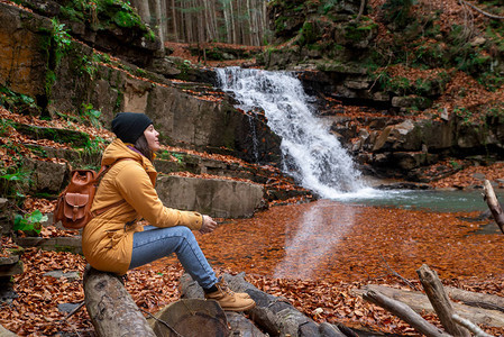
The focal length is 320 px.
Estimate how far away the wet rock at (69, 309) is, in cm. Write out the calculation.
Endpoints: (57, 305), (78, 305)
Physical size: about 19.7 cm
Size in pixels = 78 - 57 = 21 px
Depth = focal length * physical size / size in pixels = 320 * 19.7 / 21 = 300.2 cm
